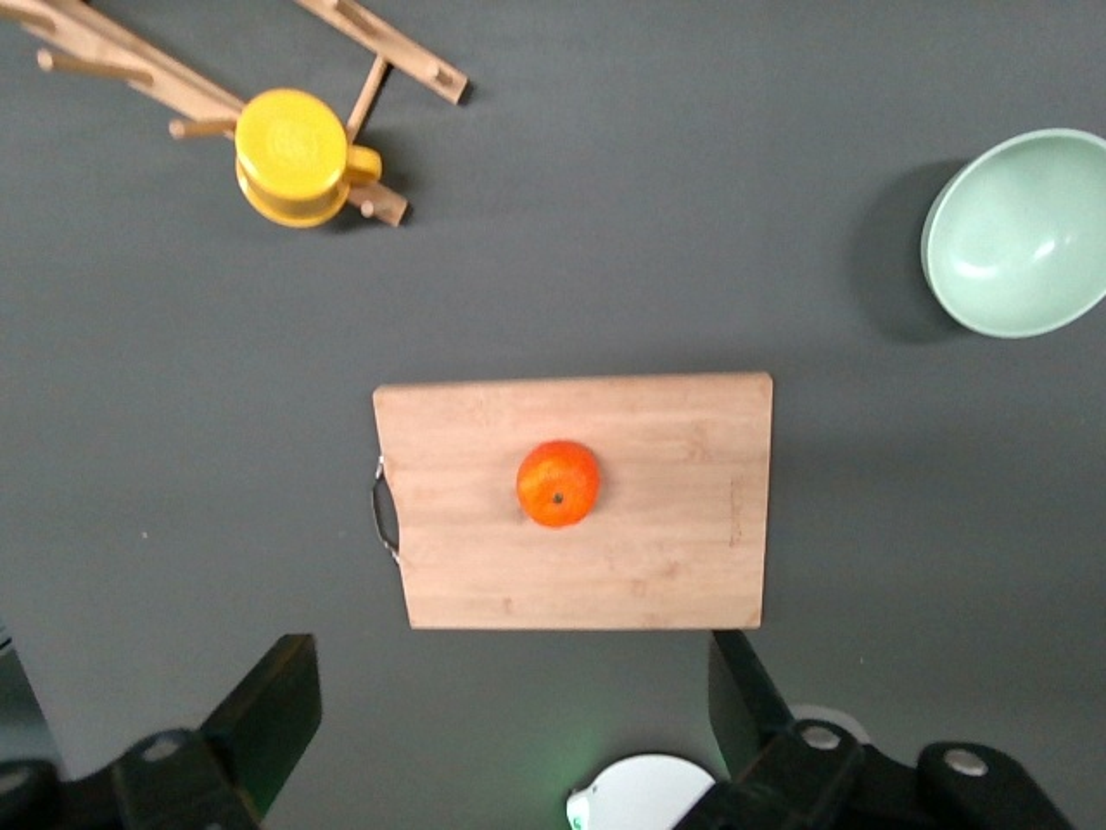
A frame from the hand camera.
If told to leave out the wider object, which of the orange @ <559, 474> or the wooden cutting board @ <666, 554> would you keep?
A) the orange
B) the wooden cutting board
A)
From a fixed spot the same distance from both, which of the wooden cutting board @ <666, 554> or the orange @ <559, 474> would need more zoom to fill the frame?
A) the orange
B) the wooden cutting board
A)
